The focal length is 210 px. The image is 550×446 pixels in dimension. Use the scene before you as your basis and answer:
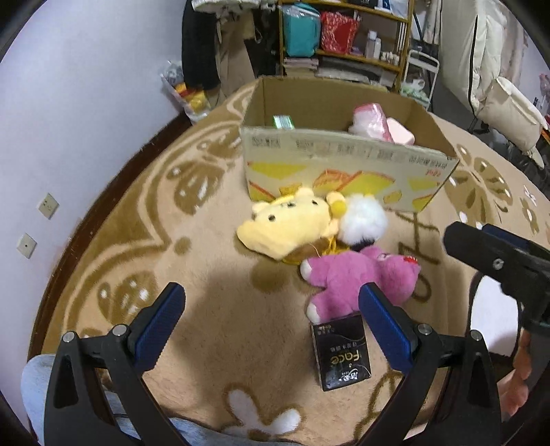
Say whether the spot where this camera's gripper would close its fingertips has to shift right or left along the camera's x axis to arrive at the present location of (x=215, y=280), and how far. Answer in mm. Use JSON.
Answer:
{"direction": "left", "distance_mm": 57}

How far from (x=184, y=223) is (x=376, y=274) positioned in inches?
8.96

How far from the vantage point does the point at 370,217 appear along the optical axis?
19.2 cm

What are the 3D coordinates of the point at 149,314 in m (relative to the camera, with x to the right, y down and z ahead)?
(-0.052, 0.038, 0.073)

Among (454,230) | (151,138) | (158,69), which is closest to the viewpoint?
(454,230)

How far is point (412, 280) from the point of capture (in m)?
0.16

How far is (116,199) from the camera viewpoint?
875 mm

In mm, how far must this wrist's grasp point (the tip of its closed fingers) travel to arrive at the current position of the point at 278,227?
71

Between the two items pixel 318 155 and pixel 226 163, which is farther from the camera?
pixel 226 163

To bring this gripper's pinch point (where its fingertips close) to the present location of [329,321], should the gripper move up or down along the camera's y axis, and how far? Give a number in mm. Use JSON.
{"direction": "down", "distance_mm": 49}

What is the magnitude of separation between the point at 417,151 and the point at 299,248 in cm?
15.1

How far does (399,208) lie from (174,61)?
4.136ft

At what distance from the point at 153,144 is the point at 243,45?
750 mm

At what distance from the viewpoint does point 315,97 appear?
26.1cm

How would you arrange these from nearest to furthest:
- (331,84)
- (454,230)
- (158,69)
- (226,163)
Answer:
(454,230) → (331,84) → (226,163) → (158,69)

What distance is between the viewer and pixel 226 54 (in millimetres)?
830

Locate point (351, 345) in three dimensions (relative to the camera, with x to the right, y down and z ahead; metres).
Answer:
(0.068, 0.104, 0.150)

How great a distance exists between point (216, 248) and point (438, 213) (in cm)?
31.4

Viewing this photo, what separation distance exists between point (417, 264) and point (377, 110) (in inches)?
8.13

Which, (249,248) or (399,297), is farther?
(249,248)

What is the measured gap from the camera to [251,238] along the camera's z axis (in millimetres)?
199

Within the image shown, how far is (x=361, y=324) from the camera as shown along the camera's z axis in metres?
0.16

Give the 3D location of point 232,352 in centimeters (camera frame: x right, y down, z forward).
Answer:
(-3.6, 11.7, 16.6)

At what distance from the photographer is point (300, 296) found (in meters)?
0.20

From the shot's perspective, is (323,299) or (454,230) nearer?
(454,230)

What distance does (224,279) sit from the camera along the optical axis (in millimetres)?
205

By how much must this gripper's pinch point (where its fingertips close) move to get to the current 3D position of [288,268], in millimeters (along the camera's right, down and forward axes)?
(17, 11, 81)
